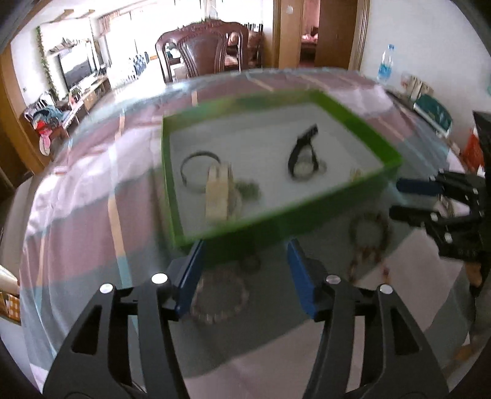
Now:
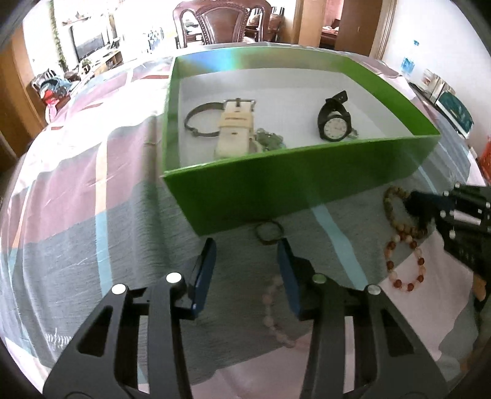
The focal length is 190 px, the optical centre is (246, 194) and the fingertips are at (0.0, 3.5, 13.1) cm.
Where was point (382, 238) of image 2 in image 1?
[346, 258]
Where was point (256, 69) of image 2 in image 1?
[235, 116]
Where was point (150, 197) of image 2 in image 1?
[161, 246]
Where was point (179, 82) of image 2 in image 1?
[169, 138]
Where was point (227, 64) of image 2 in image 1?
[210, 115]
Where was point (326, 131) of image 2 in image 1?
[295, 172]
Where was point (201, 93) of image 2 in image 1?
[189, 142]
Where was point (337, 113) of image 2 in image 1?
[307, 150]
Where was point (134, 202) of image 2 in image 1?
[149, 250]
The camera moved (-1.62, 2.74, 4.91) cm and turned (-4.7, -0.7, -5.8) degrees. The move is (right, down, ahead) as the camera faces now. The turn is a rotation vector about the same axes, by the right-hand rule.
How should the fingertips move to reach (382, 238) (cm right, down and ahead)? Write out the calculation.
In image 1: (346, 258)
Lens distortion: too large to triangulate
Depth ≈ 13.4 cm
Right of the camera ≈ 12.2 cm
Down from the camera ≈ 3.9 cm
Offset = (right, down, depth) - fingertips = (12.2, 3.9, 13.4) - (0.0, 3.5, 13.1) = (12.2, 0.4, 0.3) cm
Between the fingers? no
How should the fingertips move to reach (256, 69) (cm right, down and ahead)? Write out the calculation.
In image 1: (235, 116)
Lens distortion: too large to triangulate
Depth ≈ 22.1 cm
Right of the camera ≈ 1.4 cm
Down from the camera ≈ -17.3 cm
Offset = (right, down, depth) - fingertips = (1.4, -17.3, 22.1) - (0.0, 3.5, 13.1) = (1.4, -20.8, 9.0) cm
Between the fingers? no
